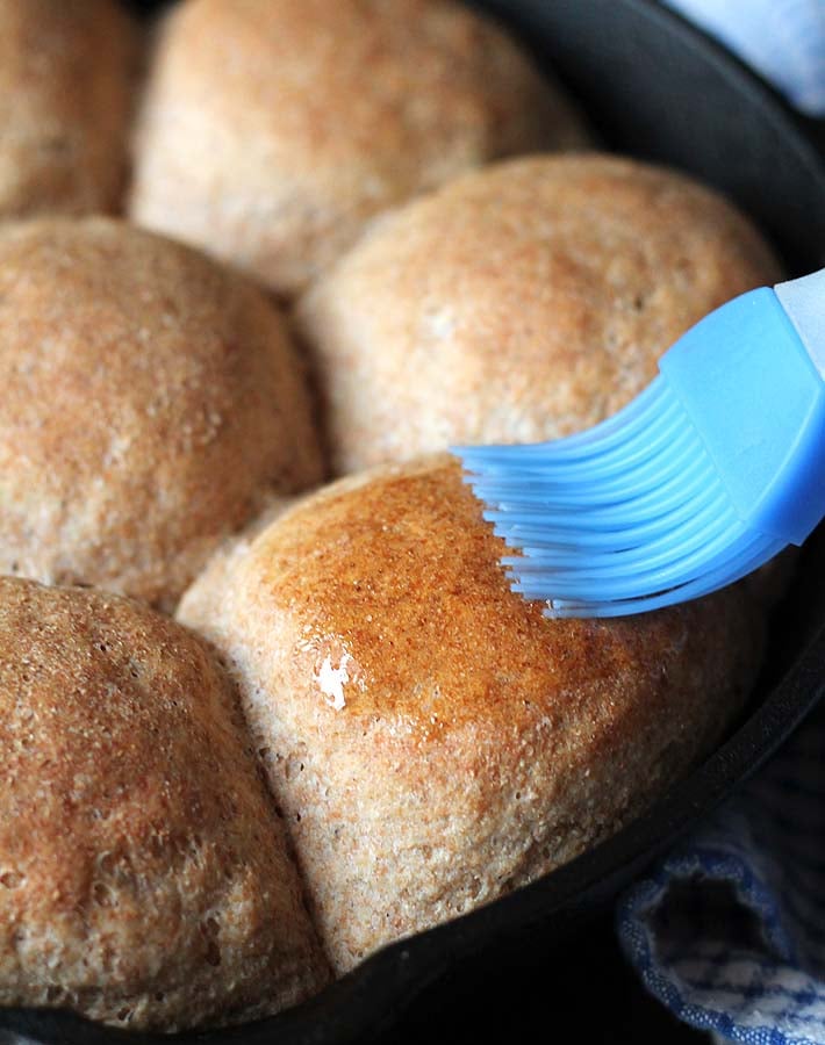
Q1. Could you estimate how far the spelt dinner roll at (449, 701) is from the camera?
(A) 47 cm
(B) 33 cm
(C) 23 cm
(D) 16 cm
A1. C

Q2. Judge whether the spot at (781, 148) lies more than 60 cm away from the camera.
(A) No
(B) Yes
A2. A

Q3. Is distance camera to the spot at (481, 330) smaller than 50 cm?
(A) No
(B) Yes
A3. B

